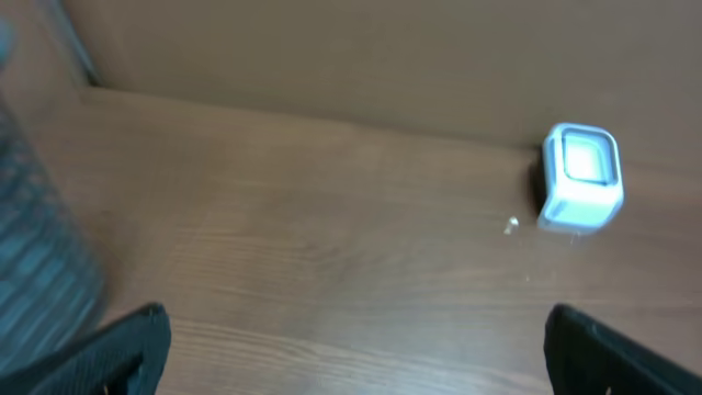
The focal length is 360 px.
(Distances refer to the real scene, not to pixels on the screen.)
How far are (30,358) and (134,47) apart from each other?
0.512 metres

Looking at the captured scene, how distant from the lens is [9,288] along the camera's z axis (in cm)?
24.9

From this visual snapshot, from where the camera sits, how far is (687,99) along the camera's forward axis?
508 millimetres

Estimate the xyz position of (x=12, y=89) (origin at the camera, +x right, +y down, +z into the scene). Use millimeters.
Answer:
(-550, -177, 570)

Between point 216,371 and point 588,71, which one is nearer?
point 216,371

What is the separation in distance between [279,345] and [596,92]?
1.831ft

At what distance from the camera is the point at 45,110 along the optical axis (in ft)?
1.934

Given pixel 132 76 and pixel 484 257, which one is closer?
pixel 484 257

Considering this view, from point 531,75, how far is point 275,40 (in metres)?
0.389

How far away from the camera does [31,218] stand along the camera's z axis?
0.825ft

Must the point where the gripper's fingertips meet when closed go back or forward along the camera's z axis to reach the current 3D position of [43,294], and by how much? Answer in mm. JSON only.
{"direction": "forward", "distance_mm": 187}

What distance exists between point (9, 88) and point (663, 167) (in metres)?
1.081

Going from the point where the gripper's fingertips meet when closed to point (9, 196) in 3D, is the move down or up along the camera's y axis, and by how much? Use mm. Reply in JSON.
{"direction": "up", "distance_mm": 35}

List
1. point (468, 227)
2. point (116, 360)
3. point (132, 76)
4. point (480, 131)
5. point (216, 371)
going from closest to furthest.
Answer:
1. point (116, 360)
2. point (216, 371)
3. point (468, 227)
4. point (480, 131)
5. point (132, 76)

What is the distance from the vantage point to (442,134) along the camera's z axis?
0.623 meters

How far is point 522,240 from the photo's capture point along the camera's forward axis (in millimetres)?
483

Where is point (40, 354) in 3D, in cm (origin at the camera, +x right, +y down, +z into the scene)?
(-27.2, 13.5, 30.6)

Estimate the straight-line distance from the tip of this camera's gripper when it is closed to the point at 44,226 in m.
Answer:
0.288

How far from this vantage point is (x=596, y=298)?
43.3 cm

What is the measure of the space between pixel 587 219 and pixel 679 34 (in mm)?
258

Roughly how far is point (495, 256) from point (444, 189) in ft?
0.409

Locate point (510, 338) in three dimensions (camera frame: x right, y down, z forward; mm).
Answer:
(174, 155, 393)

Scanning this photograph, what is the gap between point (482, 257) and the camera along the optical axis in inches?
18.18

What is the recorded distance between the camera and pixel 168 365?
35.0cm

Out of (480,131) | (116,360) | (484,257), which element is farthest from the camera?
(480,131)

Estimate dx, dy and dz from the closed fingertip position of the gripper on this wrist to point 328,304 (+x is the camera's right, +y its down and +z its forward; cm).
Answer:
(-2.7, 8.6, 30.9)

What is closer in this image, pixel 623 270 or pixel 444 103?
pixel 623 270
